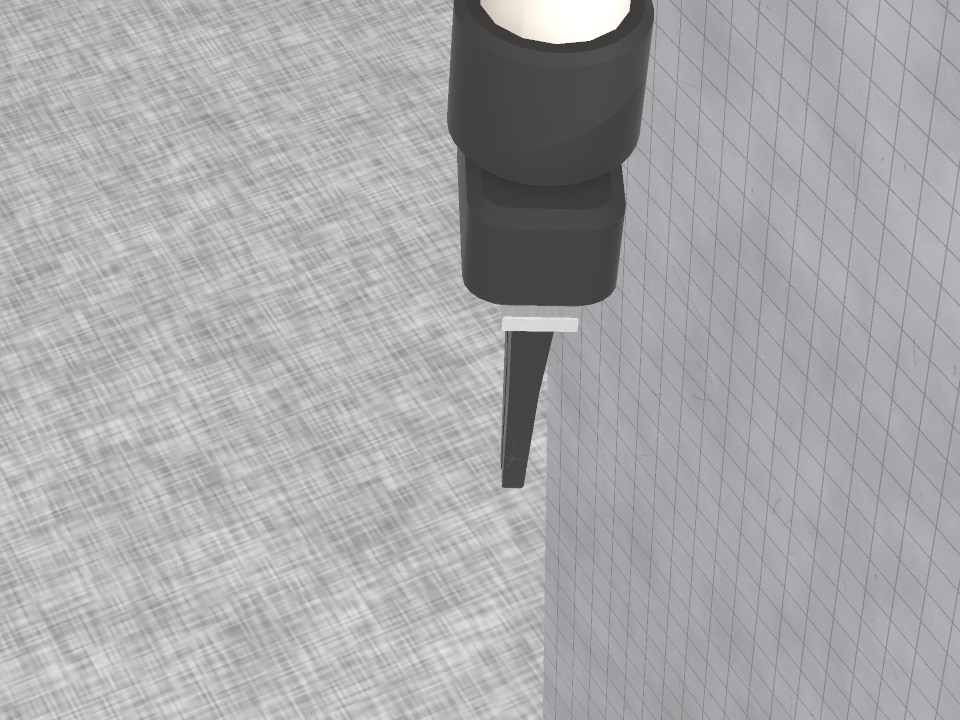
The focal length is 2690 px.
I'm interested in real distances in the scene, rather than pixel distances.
The direct distance between the point at <121, 550> and the point at <682, 692> works out to 1028mm.
In camera coordinates, the point at <355, 386> has a depth of 2482mm.
Of the point at <473, 117> and the point at <682, 692>, the lower depth value goes to the point at <473, 117>.
The range from the camera to the point at <121, 550> is 2338mm.
